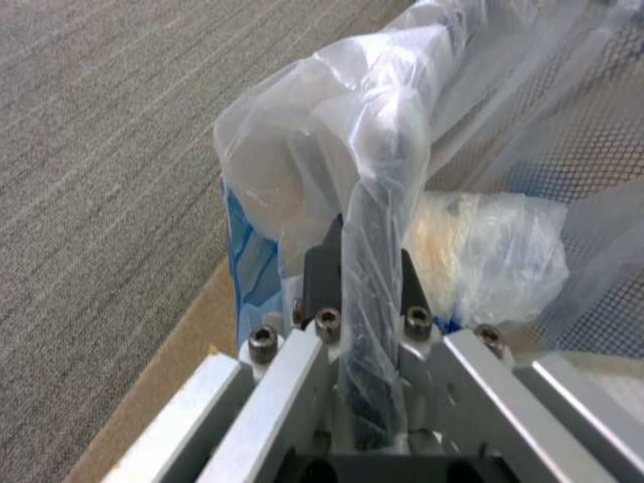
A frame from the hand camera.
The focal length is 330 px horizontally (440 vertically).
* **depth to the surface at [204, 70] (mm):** 689
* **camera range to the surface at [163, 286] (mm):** 491
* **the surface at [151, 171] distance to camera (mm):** 562
